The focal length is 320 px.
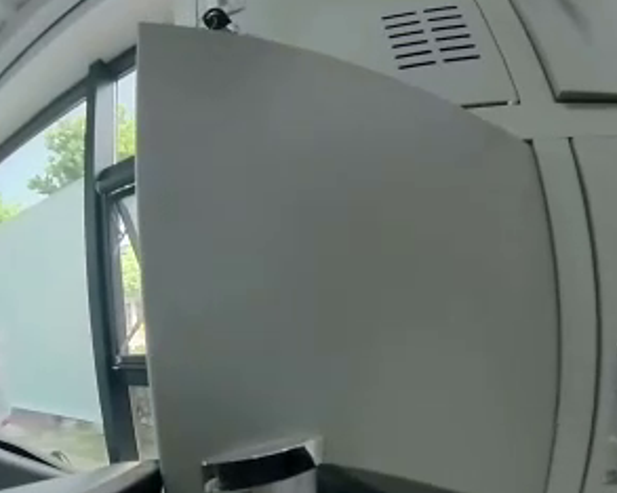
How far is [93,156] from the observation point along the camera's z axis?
4.001 ft

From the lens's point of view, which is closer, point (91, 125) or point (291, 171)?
point (291, 171)

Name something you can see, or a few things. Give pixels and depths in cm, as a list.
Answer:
- door (352, 270): 10.8 cm

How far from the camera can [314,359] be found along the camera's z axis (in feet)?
0.32

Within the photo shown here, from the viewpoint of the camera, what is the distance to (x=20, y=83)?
4.015ft

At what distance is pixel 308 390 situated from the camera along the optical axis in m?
0.09

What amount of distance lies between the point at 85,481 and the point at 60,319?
69.54 inches

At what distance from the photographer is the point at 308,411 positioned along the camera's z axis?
0.300 ft

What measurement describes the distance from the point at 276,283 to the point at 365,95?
0.273ft

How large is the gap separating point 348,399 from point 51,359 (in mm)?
1912

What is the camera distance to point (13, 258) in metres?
1.47

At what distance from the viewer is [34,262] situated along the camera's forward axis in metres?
1.40

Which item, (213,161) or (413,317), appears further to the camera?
(413,317)

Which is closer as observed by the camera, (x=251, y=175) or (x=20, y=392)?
(x=251, y=175)

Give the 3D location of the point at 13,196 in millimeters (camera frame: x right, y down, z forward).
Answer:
(-1838, -418, 1536)

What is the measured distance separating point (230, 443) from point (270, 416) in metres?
0.01

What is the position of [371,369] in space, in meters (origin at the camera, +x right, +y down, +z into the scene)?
(0.023, 0.041, 0.104)

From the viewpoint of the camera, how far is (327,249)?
0.11 meters
